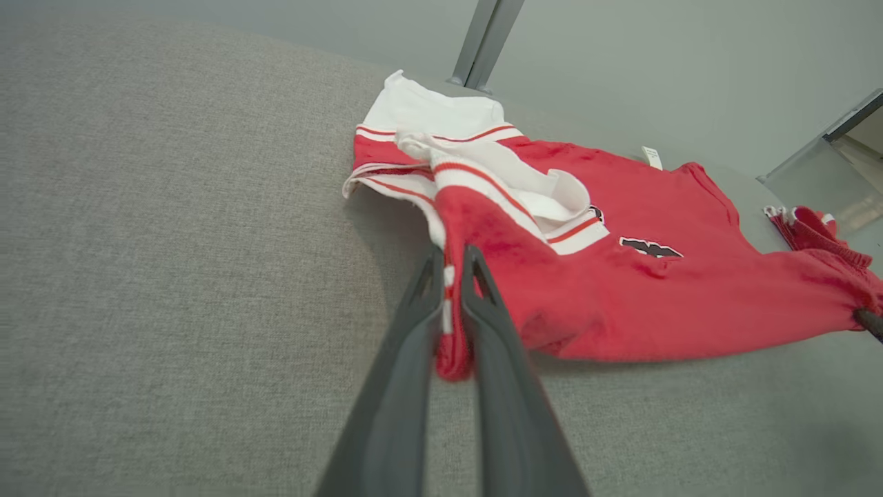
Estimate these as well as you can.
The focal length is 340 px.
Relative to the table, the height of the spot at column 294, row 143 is 0 cm.
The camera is 19 cm above the table.
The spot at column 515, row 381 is 13 cm above the table.
